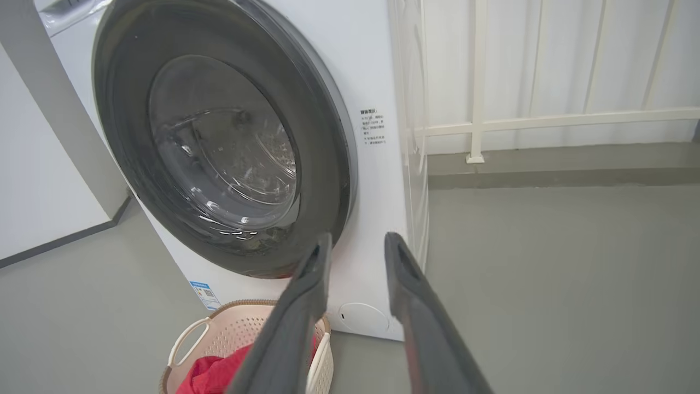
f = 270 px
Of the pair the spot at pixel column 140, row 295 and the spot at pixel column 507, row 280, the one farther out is the spot at pixel column 140, row 295.
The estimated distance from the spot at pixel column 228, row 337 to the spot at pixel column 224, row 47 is 54.4 cm.
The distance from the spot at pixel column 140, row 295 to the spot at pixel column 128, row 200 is 96.7 cm.
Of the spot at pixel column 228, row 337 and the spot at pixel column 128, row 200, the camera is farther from the spot at pixel column 128, row 200.
